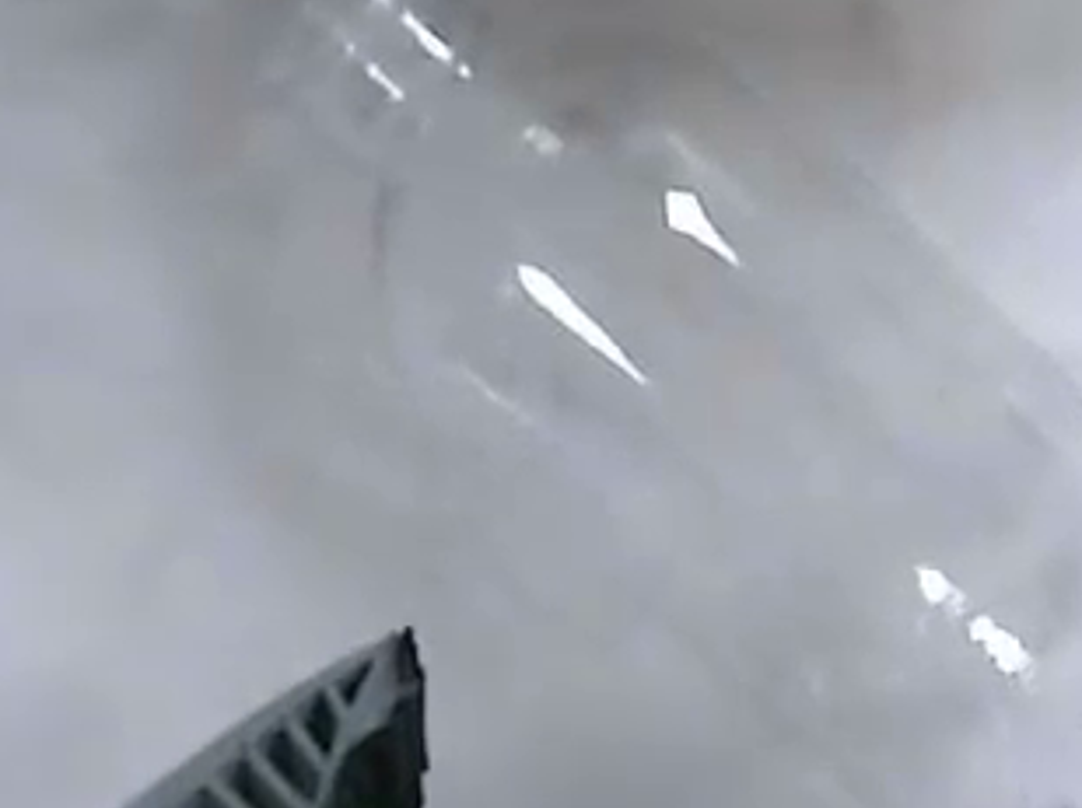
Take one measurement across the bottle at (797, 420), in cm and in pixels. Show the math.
True size ~ 5.0 cm
Endpoints: (630, 618), (935, 257)
Size in the image = sqrt((935 - 630)**2 + (618 - 257)**2) = 473 px
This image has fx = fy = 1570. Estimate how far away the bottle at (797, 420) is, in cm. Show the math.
Depth = focal length * true size / size in the image = 1570 * 5.0 / 473 = 16.6 cm
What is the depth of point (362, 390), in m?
0.162
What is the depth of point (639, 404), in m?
0.166
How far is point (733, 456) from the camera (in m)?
0.169
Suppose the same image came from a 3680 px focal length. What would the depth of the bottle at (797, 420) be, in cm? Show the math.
Depth = focal length * true size / size in the image = 3680 * 5.0 / 473 = 38.9 cm
